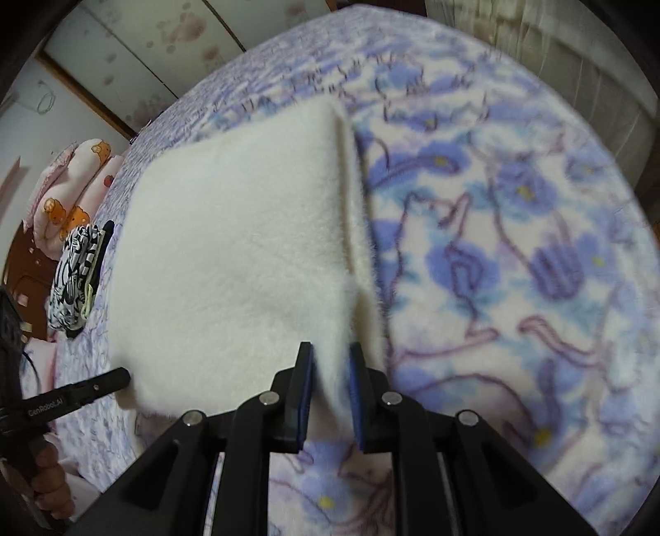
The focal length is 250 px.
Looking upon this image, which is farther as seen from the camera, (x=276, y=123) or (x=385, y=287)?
(x=276, y=123)

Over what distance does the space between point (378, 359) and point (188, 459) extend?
0.110 m

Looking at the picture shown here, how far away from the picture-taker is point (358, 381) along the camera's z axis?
0.088 meters

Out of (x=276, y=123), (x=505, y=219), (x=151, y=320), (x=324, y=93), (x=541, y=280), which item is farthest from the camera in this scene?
(x=324, y=93)

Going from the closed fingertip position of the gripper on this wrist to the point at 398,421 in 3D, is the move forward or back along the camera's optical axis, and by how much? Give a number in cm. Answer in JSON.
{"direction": "back", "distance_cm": 6.2}

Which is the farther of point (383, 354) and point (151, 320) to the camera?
point (151, 320)

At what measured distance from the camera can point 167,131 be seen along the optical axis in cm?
66.6

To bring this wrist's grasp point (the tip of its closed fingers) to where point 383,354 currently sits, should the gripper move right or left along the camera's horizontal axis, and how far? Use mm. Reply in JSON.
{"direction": "right", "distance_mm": 30}

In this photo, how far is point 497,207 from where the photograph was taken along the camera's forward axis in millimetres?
144

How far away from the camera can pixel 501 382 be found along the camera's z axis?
11.2 cm

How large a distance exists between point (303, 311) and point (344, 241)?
0.165 ft

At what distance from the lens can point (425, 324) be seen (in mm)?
143

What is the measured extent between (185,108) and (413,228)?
1.067 meters

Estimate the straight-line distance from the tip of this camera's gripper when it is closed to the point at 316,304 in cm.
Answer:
2.7

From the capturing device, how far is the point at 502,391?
10.9 centimetres

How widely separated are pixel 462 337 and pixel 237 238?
0.519 feet

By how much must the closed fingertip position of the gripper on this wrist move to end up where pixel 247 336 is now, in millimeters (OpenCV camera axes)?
(-51, -5, 13)

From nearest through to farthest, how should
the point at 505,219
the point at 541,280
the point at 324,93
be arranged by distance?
1. the point at 541,280
2. the point at 505,219
3. the point at 324,93

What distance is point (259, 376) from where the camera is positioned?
0.434 feet

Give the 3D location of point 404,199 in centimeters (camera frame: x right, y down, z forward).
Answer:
(5.4, -6.1, 17.3)

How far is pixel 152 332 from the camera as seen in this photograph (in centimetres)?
16.5

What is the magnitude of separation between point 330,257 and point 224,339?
0.272 ft

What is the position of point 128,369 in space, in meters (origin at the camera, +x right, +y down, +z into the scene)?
(-0.184, 0.078, 0.164)

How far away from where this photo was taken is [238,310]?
0.487 feet

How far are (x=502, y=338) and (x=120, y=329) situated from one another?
31.0 centimetres

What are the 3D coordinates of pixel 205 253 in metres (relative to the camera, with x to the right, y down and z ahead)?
(-0.094, -0.022, 0.171)

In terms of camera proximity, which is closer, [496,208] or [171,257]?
[496,208]
